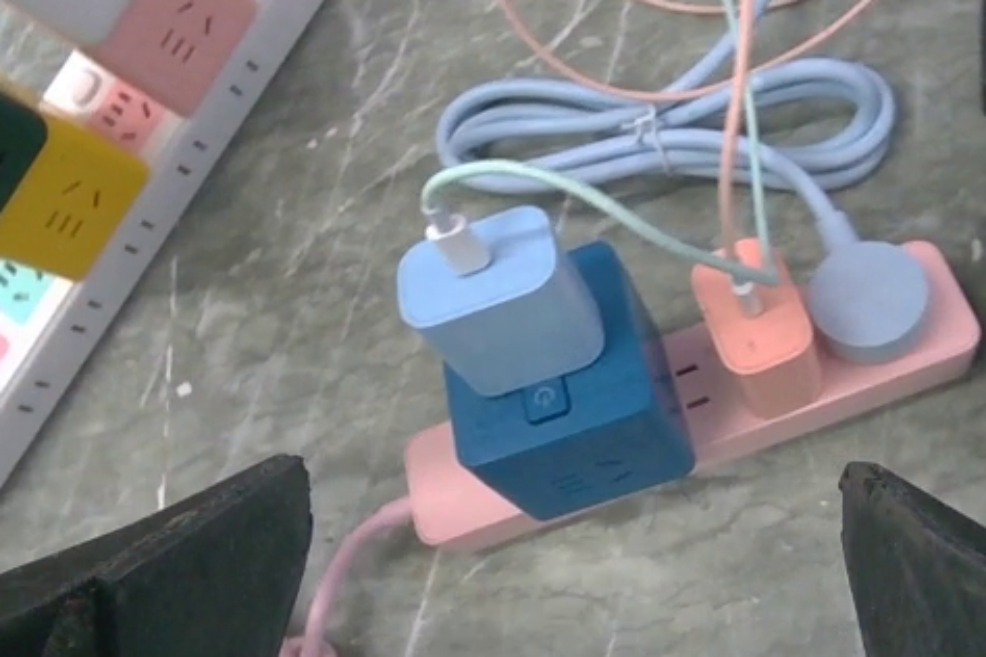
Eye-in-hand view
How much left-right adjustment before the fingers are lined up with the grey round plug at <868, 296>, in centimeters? Roughly 8.7 cm to the right for the grey round plug at <868, 296>.
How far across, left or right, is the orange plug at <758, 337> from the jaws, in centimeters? About 5.0 cm to the right.
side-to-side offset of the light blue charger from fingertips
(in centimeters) Approximately 2.3 cm to the left.
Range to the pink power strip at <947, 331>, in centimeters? I'd estimate 28.8 cm.
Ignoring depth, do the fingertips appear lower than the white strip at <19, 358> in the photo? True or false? True.
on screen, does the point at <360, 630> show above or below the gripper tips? In the picture, the point at <360, 630> is below the gripper tips.
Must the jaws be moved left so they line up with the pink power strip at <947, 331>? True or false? false
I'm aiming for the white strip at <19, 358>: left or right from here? Looks like left.
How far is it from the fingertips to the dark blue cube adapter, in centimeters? It measures 10.3 cm.
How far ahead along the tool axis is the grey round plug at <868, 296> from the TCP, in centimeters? About 11.5 cm.
